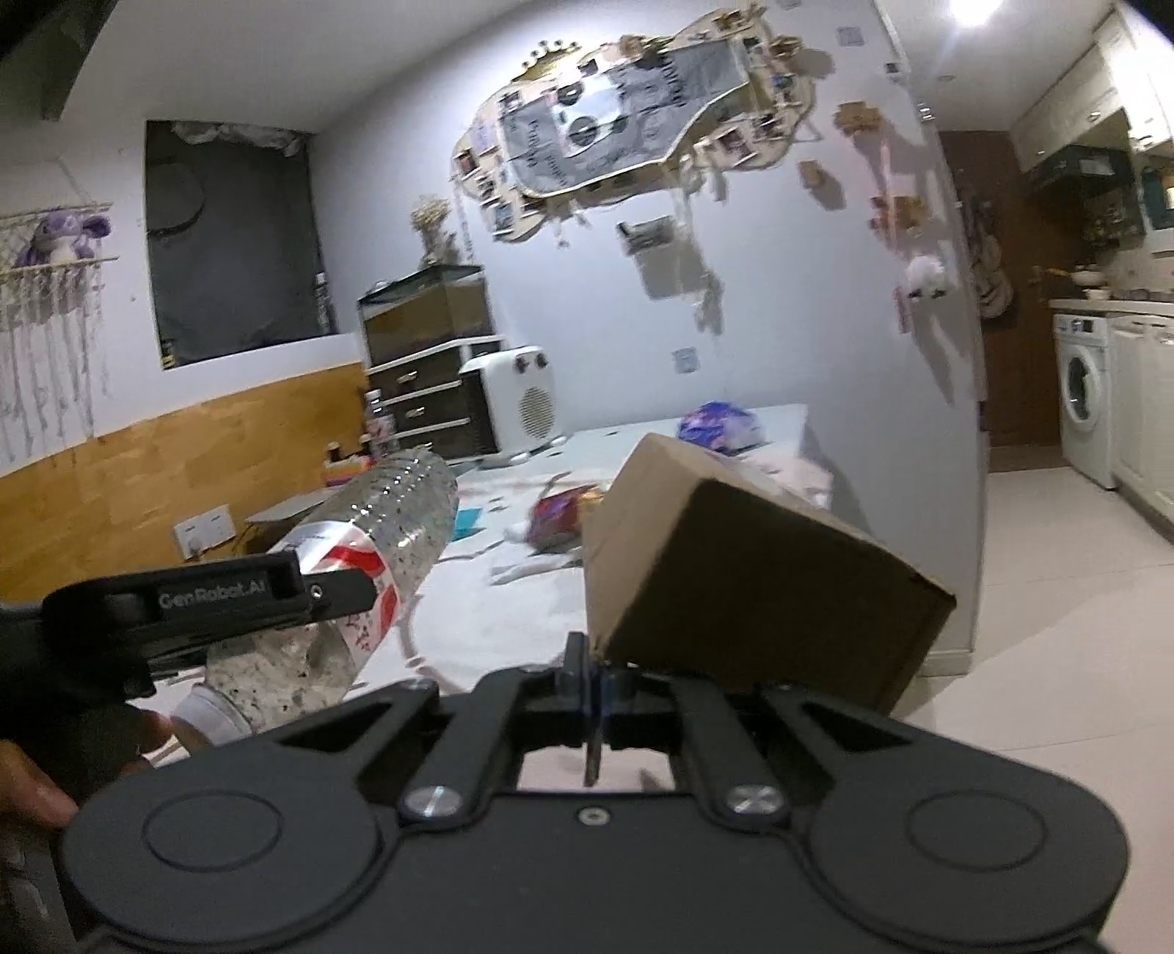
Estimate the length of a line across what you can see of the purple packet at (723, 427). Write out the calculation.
Physical size ≈ 13.4 cm
Endpoints: (686, 415), (763, 441)
Size in pixels = √((763 - 686)² + (441 - 415)²) = 81 px
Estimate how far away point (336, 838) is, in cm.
4.5
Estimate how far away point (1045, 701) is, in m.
0.95
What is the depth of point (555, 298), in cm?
130.7
